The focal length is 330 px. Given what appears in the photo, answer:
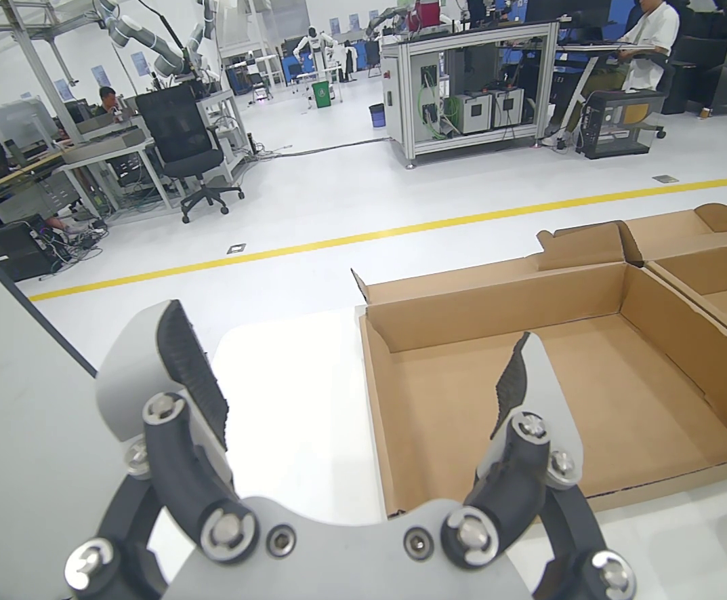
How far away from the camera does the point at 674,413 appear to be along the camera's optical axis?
288 mm

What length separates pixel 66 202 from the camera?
10.394 ft

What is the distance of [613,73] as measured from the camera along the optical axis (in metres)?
2.619

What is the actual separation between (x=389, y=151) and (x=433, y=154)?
0.501 metres

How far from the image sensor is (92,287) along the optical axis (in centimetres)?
224.2

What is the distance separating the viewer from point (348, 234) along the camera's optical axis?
7.311ft

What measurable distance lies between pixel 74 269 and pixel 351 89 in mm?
5290

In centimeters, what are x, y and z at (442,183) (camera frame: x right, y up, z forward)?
(62.5, 91.9, 261.8)

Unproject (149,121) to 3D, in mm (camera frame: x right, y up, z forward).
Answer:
(-1847, 1550, 2695)

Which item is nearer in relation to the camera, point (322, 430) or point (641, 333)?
point (322, 430)

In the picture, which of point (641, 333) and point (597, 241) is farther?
point (597, 241)

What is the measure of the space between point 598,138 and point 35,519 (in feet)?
11.673

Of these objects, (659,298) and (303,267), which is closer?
(659,298)

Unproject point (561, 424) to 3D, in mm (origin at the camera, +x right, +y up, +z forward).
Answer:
(55, -34, 88)

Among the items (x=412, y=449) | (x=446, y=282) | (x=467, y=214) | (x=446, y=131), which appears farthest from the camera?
(x=446, y=131)

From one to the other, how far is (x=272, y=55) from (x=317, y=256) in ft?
18.404

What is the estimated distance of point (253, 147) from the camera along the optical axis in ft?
13.134

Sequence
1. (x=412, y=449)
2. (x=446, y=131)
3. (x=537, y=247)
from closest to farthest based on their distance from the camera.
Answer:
(x=412, y=449) < (x=537, y=247) < (x=446, y=131)

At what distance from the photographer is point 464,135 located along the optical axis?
2954 mm

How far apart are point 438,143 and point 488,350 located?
116.86 inches

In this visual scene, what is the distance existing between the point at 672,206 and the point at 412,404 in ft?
8.278

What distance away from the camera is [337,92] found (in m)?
5.846

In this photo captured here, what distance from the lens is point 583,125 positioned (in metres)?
2.692
